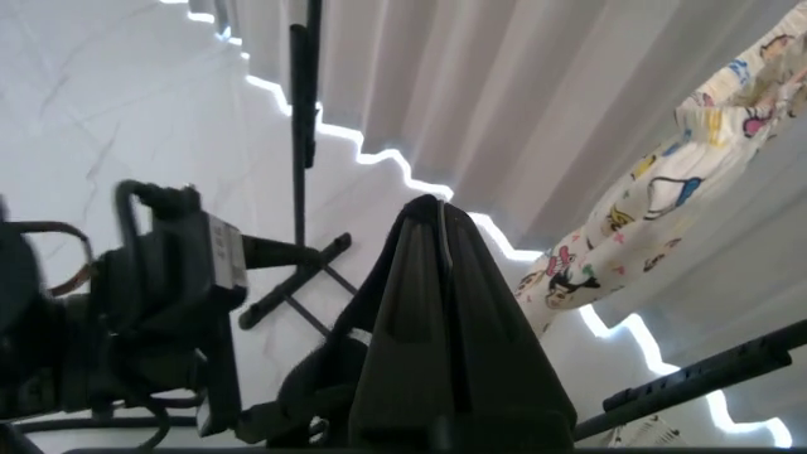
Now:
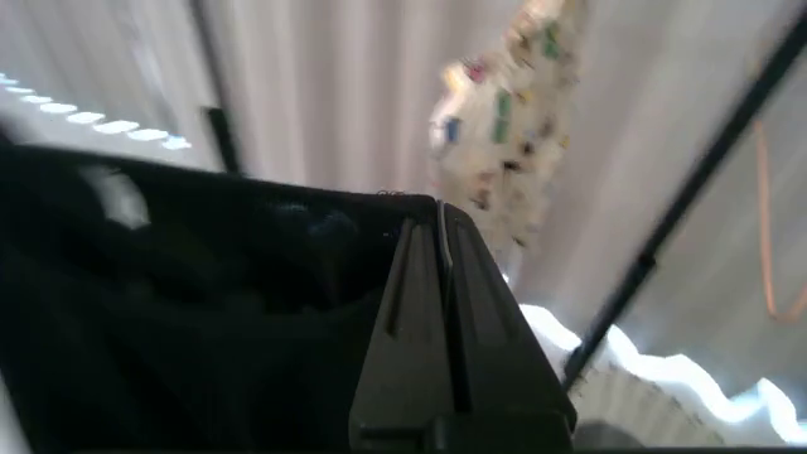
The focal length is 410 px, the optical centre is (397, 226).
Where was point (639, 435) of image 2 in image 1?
out of view
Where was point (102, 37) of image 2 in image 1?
out of view
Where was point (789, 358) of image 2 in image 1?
out of view
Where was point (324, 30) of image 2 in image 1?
out of view
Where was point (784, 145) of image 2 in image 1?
out of view
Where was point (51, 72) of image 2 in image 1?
out of view
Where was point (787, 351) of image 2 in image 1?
out of view
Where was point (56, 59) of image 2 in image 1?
out of view
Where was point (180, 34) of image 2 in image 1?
out of view
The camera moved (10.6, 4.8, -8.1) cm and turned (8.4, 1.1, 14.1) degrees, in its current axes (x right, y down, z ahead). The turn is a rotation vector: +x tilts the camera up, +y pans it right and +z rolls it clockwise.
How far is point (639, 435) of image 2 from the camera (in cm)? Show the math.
In image 1: out of view, so can't triangulate
Depth: about 75.1 cm
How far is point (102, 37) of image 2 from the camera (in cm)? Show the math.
In image 1: out of view, so can't triangulate
Depth: about 168.1 cm
